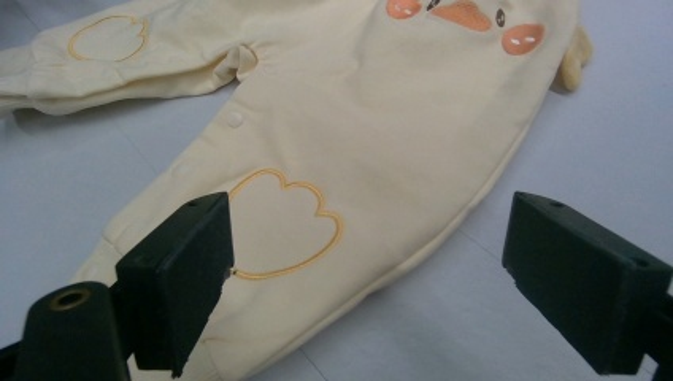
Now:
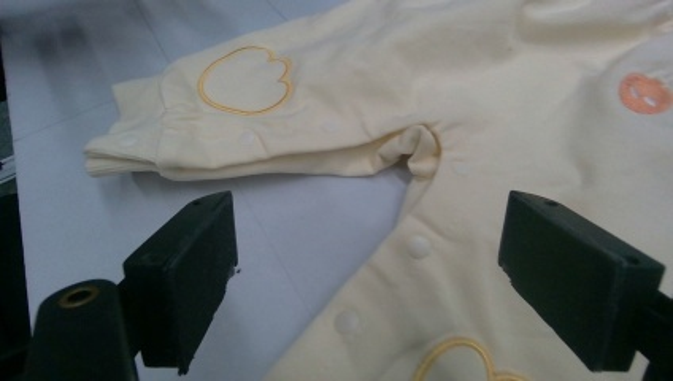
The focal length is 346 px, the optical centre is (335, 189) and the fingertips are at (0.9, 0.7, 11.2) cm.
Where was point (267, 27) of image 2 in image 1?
[128, 2]
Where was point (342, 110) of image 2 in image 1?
[185, 46]
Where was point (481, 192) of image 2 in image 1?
[285, 82]
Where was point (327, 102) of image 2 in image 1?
[174, 42]
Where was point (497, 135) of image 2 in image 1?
[304, 48]
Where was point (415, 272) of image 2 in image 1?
[233, 136]
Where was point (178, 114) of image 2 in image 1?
[46, 62]
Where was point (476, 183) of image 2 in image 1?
[281, 76]
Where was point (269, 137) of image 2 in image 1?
[124, 69]
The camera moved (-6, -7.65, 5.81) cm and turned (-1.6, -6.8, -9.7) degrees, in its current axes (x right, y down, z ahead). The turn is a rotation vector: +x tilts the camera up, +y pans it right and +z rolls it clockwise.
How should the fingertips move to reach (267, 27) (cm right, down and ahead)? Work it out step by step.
In image 1: (128, 2)
Lens distortion: small
Corrected for the turn = (128, 2) rotated by (1.6, 6.8, 9.7) degrees = (210, -28)
Parallax in x = 210 − 267 = -57 px
Pixels from centre = 210 − 335 = -125 px
Depth = (focal length × move right − pixels from centre × move ahead) ÷ parallax = (346 × (-6) − (-125) × 5.81) ÷ (-57) = (-2076 − (-726.25)) ÷ (-57) = -1349.75 ÷ (-57) = 23.7 cm
Right of the camera = (x − centre x) × depth ÷ focal length = (267 − 335) × 23.7 ÷ 346 = -4.7 cm
Down from the camera = (y − centre y) × depth ÷ focal length = (27 − 189) × 23.7 ÷ 346 = -11.1 cm
Offset = (right, down, depth) − fingertips = (-4.7, -11.1, 23.7) − (0.9, 0.7, 11.2) = (-5.6, -11.8, 12.5) cm
Between the fingers? no
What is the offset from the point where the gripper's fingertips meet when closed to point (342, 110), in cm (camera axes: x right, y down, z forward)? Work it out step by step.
In image 1: (185, 46)
Lens distortion: small
Corrected for the turn = (185, 46) rotated by (1.6, 6.8, 9.7) degrees = (256, 21)
Parallax in y = 21 − 110 = -89 px
Pixels from centre = 21 − 189 = -168 px
Depth = (focal length × move down − pixels from centre × move ahead) ÷ parallax = (346 × (-7.65) − (-168) × 5.81) ÷ (-89) = (-2646.9 − (-976.08)) ÷ (-89) = -1670.82 ÷ (-89) = 18.8 cm
Right of the camera = (x − centre x) × depth ÷ focal length = (342 − 335) × 18.8 ÷ 346 = 0.4 cm
Down from the camera = (y − centre y) × depth ÷ focal length = (110 − 189) × 18.8 ÷ 346 = -4.3 cm
Offset = (right, down, depth) − fingertips = (0.4, -4.3, 18.8) − (0.9, 0.7, 11.2) = (-0.5, -5.0, 7.6) cm
Between the fingers? no
